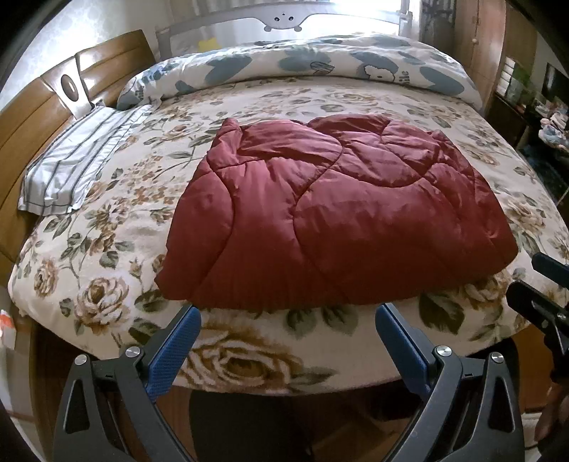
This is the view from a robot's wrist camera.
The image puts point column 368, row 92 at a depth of 74 cm.
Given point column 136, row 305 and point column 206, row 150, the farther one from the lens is point column 206, row 150.
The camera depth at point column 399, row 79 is 81 cm.
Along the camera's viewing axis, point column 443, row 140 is 36 cm out.
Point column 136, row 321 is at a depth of 28 cm.
